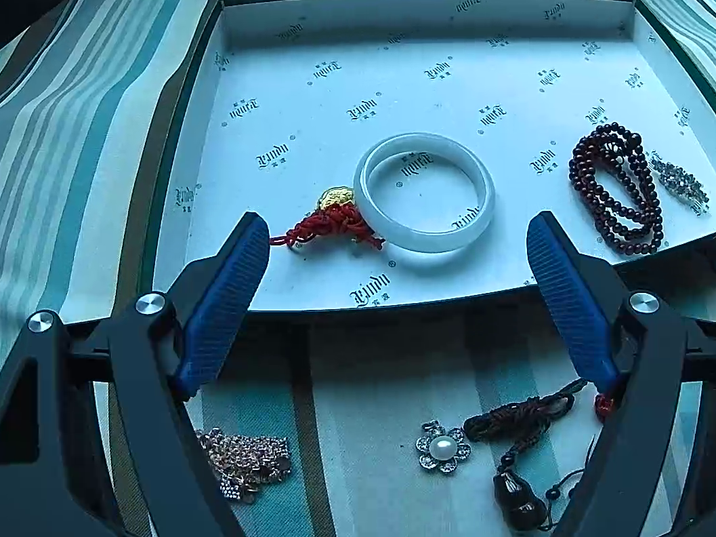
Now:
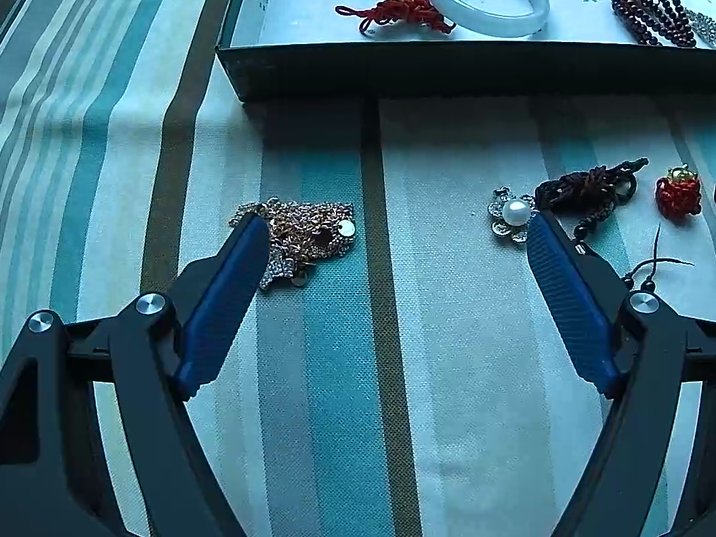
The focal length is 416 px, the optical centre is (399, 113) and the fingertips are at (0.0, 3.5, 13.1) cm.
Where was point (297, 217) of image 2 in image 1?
[238, 454]
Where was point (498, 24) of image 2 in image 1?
[432, 241]
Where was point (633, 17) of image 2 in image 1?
[591, 195]
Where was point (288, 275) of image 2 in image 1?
[236, 497]
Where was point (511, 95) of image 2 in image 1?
[447, 320]
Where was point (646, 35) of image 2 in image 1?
[604, 215]
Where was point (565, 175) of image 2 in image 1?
[494, 409]
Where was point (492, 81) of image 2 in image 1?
[422, 317]
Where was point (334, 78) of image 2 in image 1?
[258, 324]
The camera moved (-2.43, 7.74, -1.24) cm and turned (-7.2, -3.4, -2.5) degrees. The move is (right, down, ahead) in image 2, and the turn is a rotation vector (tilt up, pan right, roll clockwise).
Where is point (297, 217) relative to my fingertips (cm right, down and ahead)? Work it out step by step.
In image 1: (238, 454)
Lens distortion: too large to triangulate
Depth by eye ≈ 14.6 cm
Right of the camera ≈ -3.7 cm
Down from the camera ≈ 3.8 cm
From the fingertips = (right, down, depth) - fingertips = (-3.7, 3.8, 14.6) - (0.0, 3.5, 13.1) = (-3.7, 0.3, 1.5) cm
If I closed now, would that point be between the fingertips? maybe
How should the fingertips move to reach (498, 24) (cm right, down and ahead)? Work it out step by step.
In image 1: (432, 241)
Lens distortion: small
With the camera's turn undone = (432, 241) rotated by (7.2, 3.4, 2.5) degrees = (451, 188)
Parallax in y = 188 - 24 = 164 px
Pixels from centre = 188 - 113 = 75 px
Depth = (focal length · move down - pixels from centre · move ahead) / parallax = (416 · 7.74 - 75 · (-1.24)) / 164 = (3219.84 - (-93)) / 164 = 3312.84 / 164 = 20.2 cm
Right of the camera ≈ 5.0 cm
Down from the camera ≈ -4.5 cm
From the fingertips = (right, down, depth) - fingertips = (5.0, -4.5, 20.2) - (0.0, 3.5, 13.1) = (5.0, -8.0, 7.1) cm
If I closed now, would that point be between the fingertips? no
